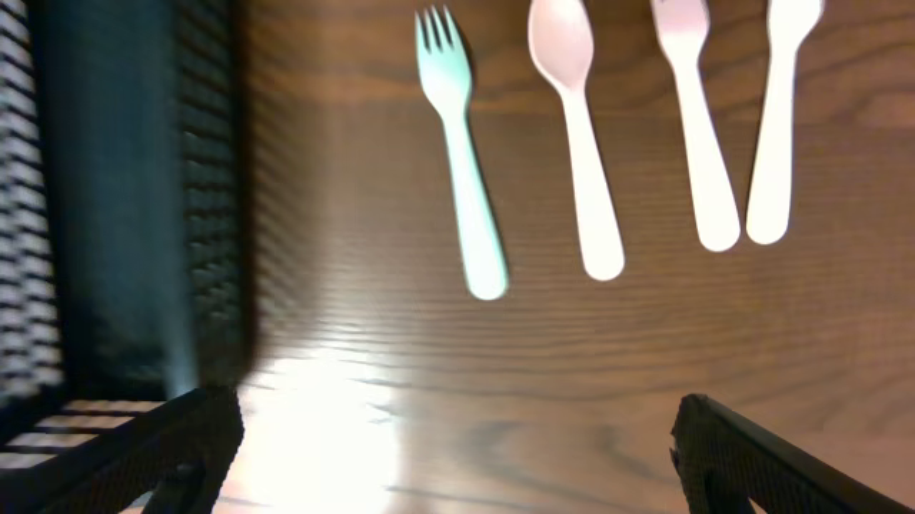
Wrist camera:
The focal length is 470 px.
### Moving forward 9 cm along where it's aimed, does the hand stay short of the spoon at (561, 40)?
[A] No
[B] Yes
[B]

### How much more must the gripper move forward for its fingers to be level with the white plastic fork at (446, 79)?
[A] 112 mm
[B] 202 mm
[B]

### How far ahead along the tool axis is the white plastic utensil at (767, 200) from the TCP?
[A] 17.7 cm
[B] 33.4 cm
[A]

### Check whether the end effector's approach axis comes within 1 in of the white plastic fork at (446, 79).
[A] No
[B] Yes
[A]

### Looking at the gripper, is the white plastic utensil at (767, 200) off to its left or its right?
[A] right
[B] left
[A]

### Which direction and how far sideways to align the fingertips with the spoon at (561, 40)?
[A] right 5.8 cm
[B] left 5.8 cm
[A]

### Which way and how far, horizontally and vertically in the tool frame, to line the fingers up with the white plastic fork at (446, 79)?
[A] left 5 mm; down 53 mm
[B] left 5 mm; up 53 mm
[B]

